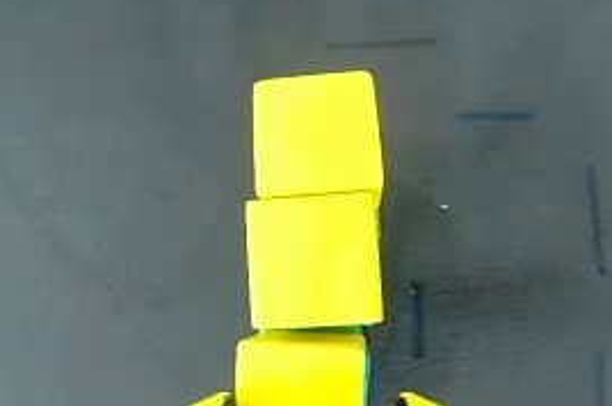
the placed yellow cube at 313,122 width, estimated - 30 mm
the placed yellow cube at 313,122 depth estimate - 113 mm
